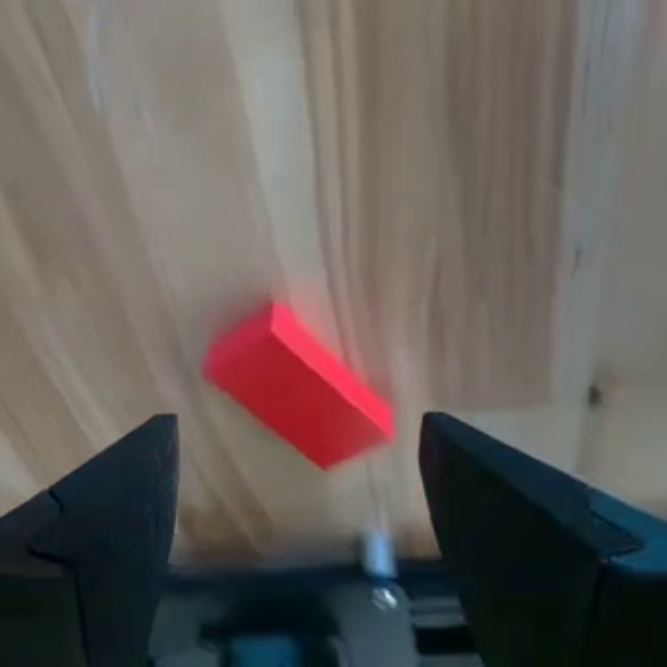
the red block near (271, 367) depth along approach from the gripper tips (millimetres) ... 76
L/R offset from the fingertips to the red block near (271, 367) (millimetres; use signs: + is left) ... +4
